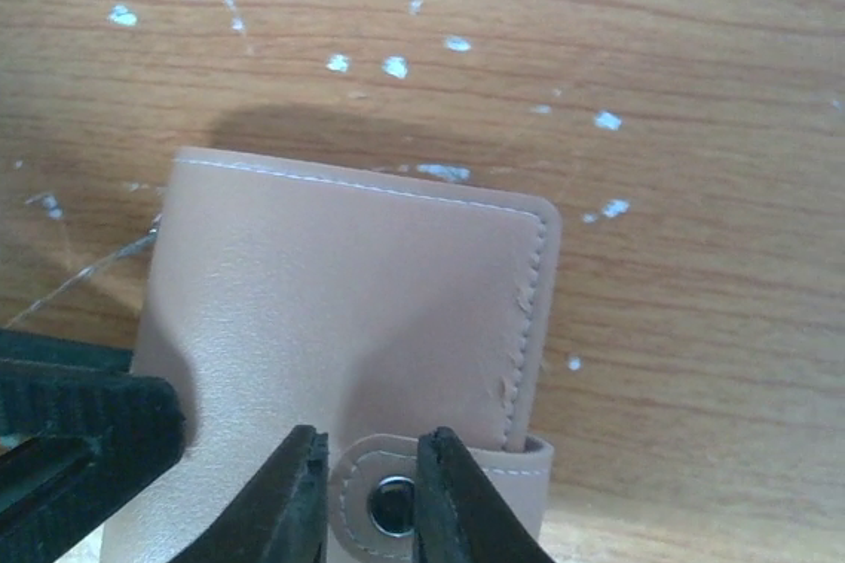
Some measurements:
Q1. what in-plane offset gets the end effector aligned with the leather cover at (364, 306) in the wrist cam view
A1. 0.3 centimeters left / 1.6 centimeters up

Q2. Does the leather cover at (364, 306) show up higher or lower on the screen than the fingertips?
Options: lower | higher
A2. higher

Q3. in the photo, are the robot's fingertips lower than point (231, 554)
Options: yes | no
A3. no

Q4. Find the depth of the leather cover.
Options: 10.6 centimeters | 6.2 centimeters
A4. 10.6 centimeters

